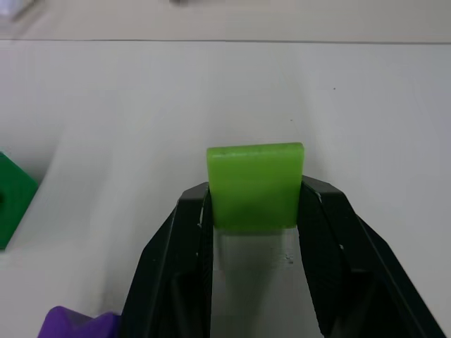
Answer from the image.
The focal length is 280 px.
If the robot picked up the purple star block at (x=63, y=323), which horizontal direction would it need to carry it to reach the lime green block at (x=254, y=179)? right
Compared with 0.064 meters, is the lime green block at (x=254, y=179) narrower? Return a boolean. True
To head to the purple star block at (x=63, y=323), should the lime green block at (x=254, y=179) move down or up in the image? down
